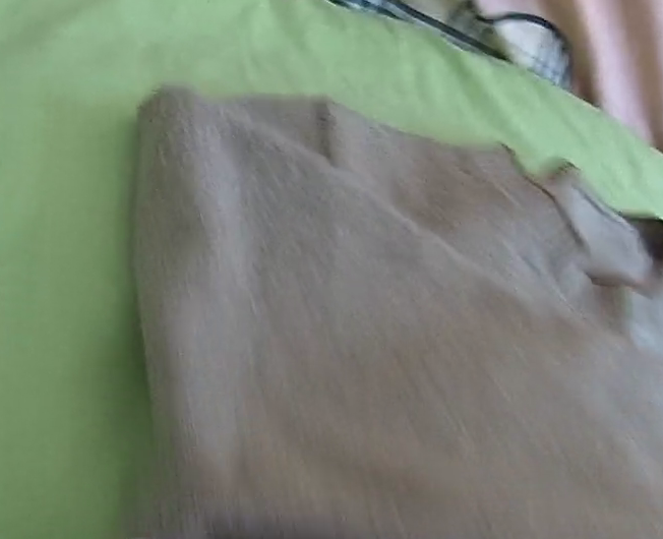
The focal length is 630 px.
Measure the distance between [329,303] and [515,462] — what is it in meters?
0.078

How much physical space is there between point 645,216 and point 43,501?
39.0 centimetres

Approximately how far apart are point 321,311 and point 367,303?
20 millimetres

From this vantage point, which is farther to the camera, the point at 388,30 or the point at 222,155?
the point at 388,30

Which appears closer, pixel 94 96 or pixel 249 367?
pixel 249 367

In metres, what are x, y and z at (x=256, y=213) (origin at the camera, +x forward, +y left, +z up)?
(0.209, 0.024, 0.019)

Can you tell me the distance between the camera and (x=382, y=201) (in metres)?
0.250

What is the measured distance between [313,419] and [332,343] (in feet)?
0.096

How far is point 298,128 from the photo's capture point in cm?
25.4

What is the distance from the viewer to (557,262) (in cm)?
29.6

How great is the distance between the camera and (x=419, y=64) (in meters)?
0.393

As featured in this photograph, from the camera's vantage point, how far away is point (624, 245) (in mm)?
350

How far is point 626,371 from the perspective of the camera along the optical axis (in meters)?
0.261

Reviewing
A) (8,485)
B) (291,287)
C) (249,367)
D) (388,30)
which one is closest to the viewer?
(8,485)

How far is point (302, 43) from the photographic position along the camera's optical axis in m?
0.352

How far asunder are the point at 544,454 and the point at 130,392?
13.7 centimetres

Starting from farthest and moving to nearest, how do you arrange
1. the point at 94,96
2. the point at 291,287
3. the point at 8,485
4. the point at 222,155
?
1. the point at 94,96
2. the point at 222,155
3. the point at 291,287
4. the point at 8,485

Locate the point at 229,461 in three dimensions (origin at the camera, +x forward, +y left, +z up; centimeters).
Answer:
(14.5, 2.4, -4.6)

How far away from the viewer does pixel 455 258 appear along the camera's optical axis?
25.2 centimetres

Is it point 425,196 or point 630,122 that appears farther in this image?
point 630,122

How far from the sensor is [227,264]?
0.614ft

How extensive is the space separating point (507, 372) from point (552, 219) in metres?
0.115

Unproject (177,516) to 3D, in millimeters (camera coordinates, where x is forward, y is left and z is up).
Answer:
(132, 34, -56)
